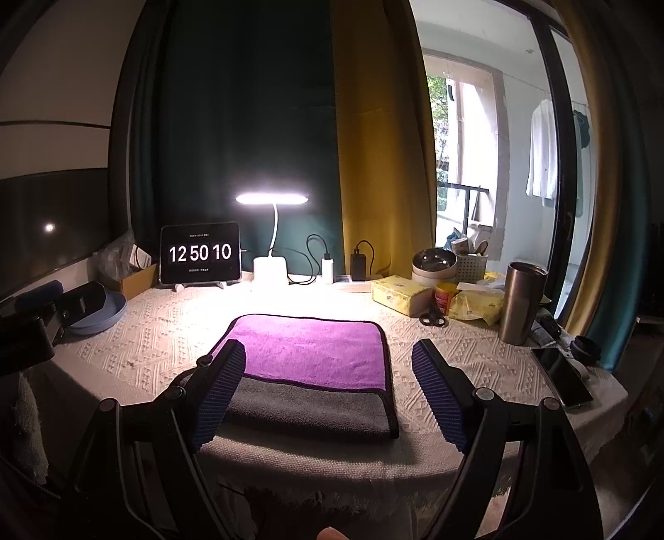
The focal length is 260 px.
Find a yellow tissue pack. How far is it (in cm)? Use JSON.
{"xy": [406, 297], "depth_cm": 53.3}
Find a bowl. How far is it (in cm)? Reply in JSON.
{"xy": [434, 263], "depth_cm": 63.0}
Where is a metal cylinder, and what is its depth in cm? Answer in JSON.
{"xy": [524, 283], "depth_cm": 36.3}
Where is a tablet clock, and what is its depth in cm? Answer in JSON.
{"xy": [199, 254], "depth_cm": 67.3}
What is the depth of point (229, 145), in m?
0.64
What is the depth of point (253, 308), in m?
0.57
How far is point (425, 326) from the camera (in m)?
0.50
